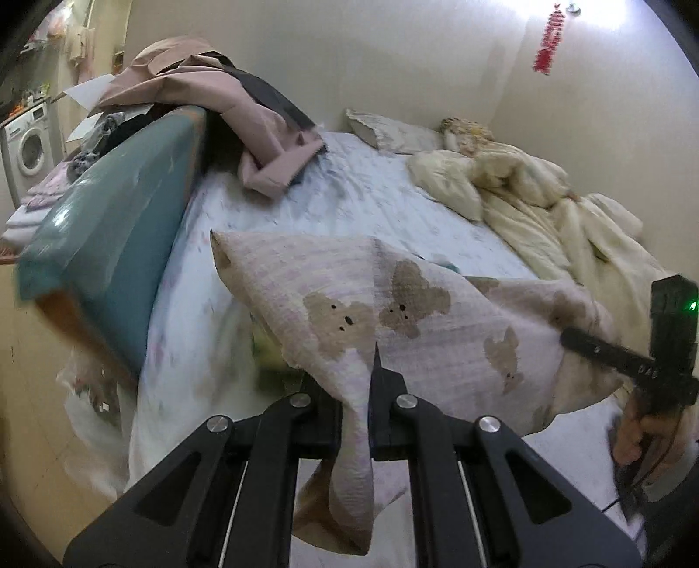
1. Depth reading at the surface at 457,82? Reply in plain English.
About 115 cm.
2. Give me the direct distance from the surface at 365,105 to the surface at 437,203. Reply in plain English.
Looks like 79 cm.
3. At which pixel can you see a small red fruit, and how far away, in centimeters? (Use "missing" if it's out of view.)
missing
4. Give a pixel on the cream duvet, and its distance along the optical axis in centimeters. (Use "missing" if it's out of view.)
524,192, 77 cm
